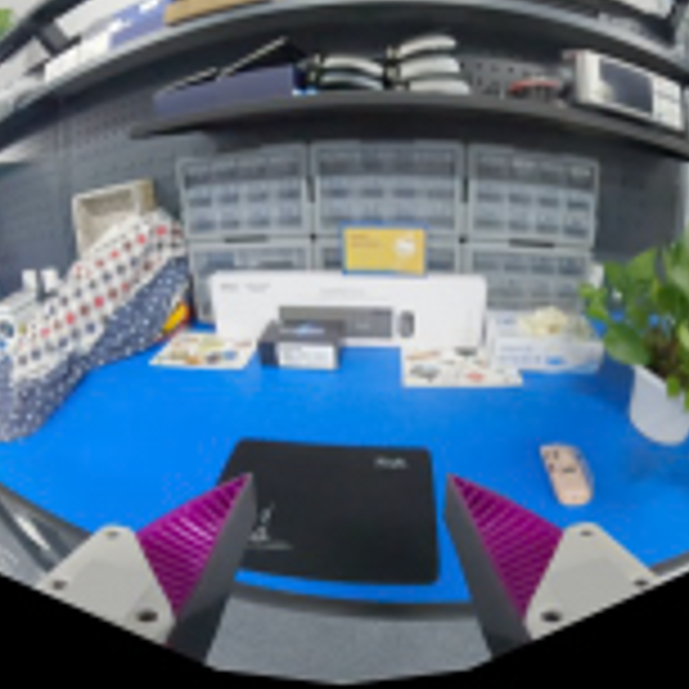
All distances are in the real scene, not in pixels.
| spatial distance the spot at (317,272) to the spot at (276,218) | 14.5 centimetres |
| the spot at (258,200) observed depth | 73.5 centimetres |
| the spot at (308,272) z distance from camera | 77.5 centimetres |
| closer to camera (the spot at (565,358) vs the spot at (276,218)) | the spot at (565,358) |
| camera-to-spot at (159,317) distance | 78.2 centimetres |
